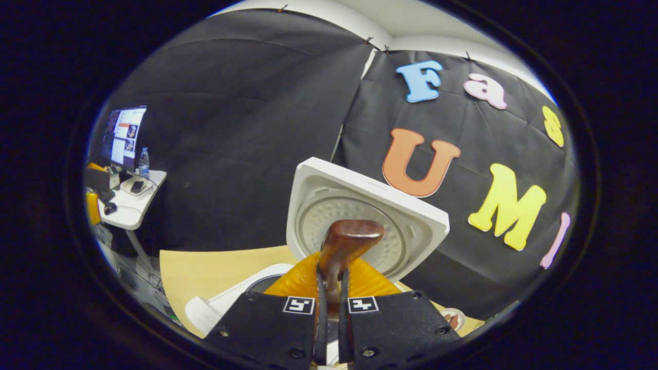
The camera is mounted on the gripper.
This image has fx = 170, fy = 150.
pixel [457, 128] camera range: 50.0 centimetres
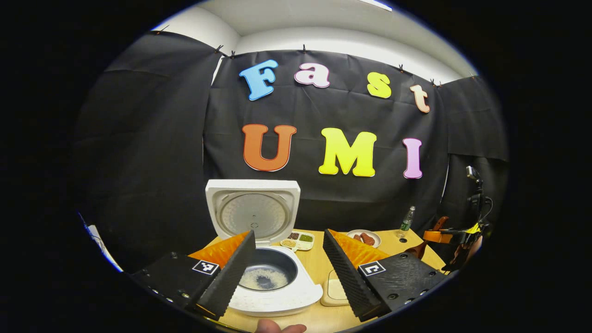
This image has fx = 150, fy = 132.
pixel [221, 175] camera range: 81.3 centimetres
